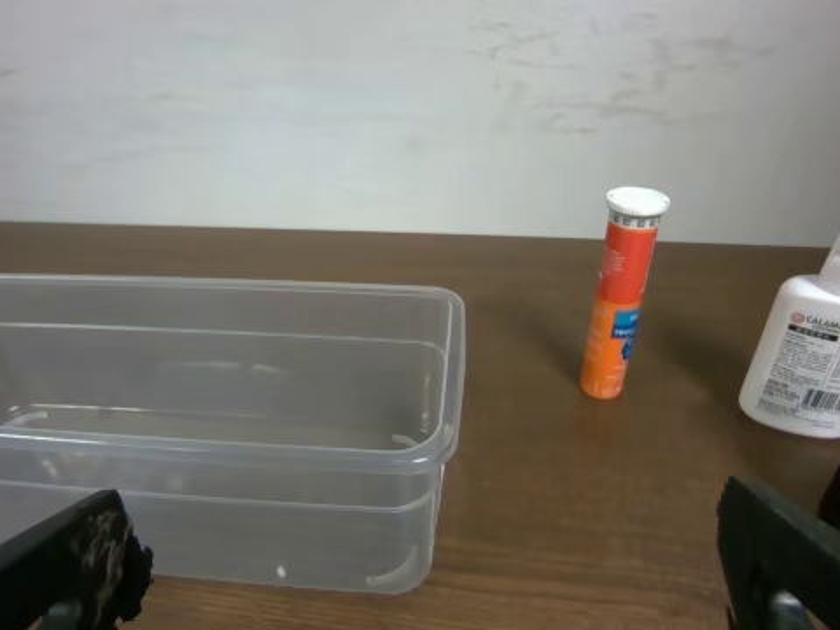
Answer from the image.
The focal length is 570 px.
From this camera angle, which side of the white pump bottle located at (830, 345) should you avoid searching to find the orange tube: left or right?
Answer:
right
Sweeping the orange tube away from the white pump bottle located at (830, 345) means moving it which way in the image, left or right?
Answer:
left
